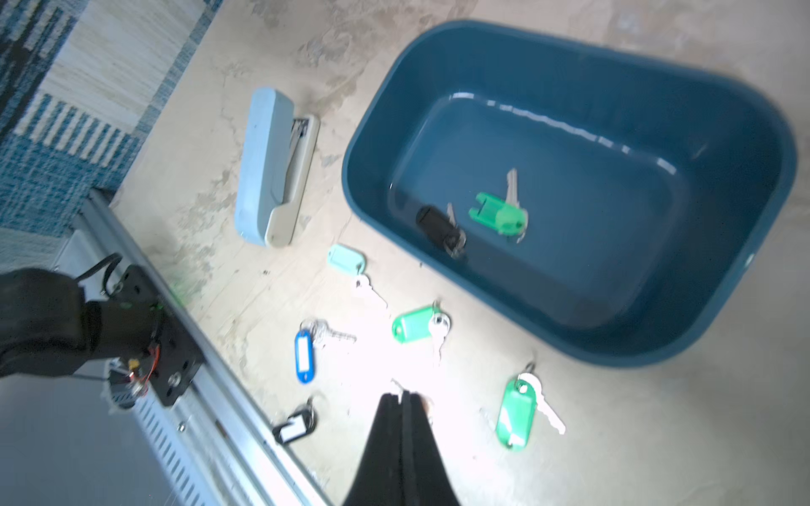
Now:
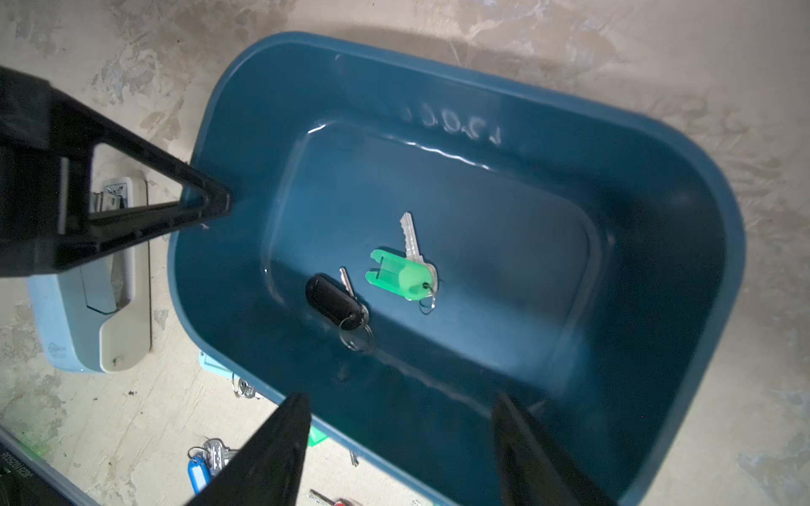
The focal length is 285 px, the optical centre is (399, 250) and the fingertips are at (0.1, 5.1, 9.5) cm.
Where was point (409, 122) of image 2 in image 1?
[527, 97]
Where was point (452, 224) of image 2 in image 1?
[550, 184]
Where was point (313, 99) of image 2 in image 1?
[456, 75]
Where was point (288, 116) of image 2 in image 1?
[434, 86]
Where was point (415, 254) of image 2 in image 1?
[514, 200]
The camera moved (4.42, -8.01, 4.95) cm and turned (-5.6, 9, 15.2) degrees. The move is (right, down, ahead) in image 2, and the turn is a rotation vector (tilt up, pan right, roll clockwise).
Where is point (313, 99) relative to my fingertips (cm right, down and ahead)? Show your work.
Match in image 1: (456, 75)
Lens distortion: small, but non-square pixels can throw off triangulation
Estimated depth: about 19.3 cm
Right of the camera: about -5.8 cm
Down from the camera: about -9.6 cm
From the fingertips = (right, down, depth) - fingertips = (-5.8, -9.6, 19.3) - (0.1, 5.1, 9.5) = (-5.9, -14.7, 9.8) cm
If I closed now, would that point be between the fingertips? no
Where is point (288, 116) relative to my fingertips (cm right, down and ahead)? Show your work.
Match in image 1: (434, 86)
Lens distortion: small, but non-square pixels can throw off triangulation
Estimated depth: about 20.0 cm
Right of the camera: about -7.8 cm
Down from the camera: about -8.8 cm
From the fingertips = (right, down, depth) - fingertips = (-7.8, -8.8, 20.0) - (0.1, 5.1, 9.5) = (-7.9, -13.9, 10.5) cm
If I closed now, would that point be between the fingertips? no
